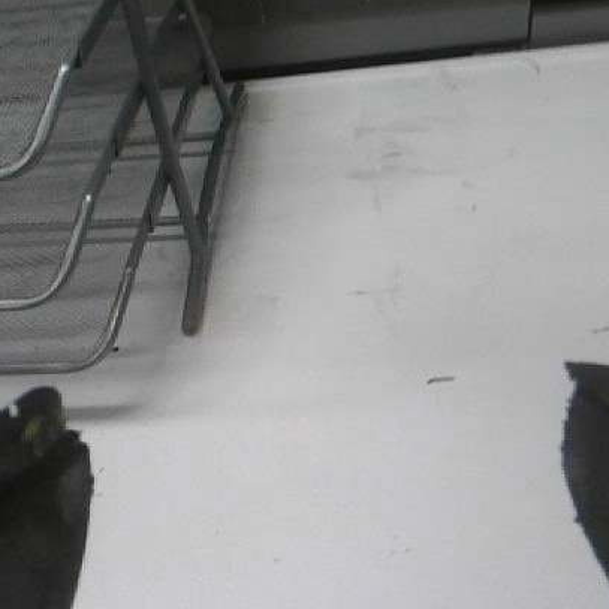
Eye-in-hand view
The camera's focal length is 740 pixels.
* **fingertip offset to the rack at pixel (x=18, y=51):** 16.8cm to the left, 2.0cm up, 33.0cm forward
